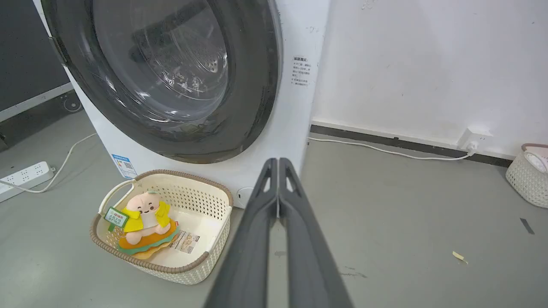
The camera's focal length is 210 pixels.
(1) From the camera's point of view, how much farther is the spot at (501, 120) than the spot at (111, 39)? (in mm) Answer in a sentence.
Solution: Relative to the camera, the spot at (501, 120) is deeper than the spot at (111, 39) by 346 millimeters.
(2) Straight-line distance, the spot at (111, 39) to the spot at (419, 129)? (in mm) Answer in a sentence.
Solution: The segment joining the spot at (111, 39) and the spot at (419, 129) has a length of 1077 millimeters.
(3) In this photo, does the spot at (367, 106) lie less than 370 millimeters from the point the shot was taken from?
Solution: no
